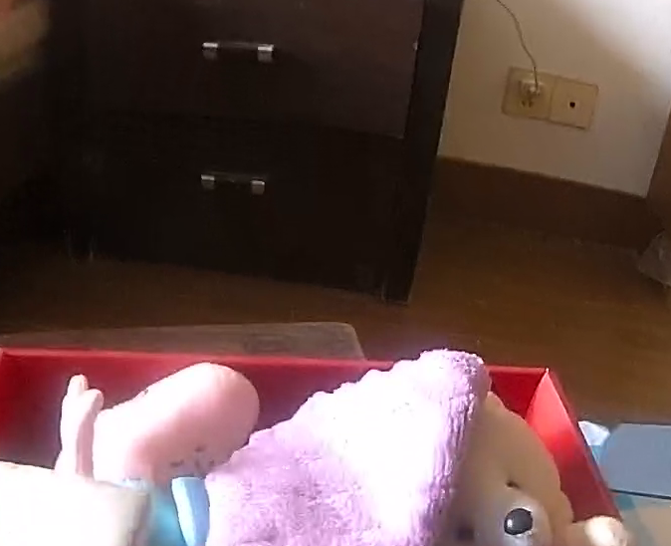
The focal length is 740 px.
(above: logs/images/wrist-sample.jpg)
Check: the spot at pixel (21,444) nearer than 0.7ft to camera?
no
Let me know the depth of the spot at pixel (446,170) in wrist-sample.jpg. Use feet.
It's roughly 4.5ft from the lens.
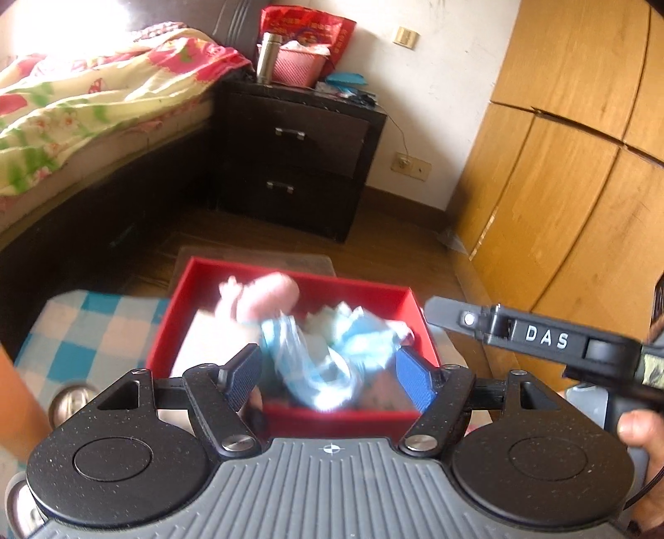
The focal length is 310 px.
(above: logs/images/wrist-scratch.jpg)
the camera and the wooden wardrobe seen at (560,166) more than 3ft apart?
no
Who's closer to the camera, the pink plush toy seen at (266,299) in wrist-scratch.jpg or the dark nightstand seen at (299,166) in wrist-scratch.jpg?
Closer: the pink plush toy
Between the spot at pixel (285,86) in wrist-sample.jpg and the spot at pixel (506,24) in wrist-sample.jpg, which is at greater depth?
The farther one is the spot at pixel (506,24) in wrist-sample.jpg.
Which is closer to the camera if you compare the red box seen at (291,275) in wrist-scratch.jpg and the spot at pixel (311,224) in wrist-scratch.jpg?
I'd say the red box seen at (291,275) in wrist-scratch.jpg.
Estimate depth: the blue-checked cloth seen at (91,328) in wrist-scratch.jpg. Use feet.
The blue-checked cloth seen at (91,328) in wrist-scratch.jpg sits about 1.0ft away.
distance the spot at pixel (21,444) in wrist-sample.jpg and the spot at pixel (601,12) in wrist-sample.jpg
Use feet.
Looks like 4.0ft.
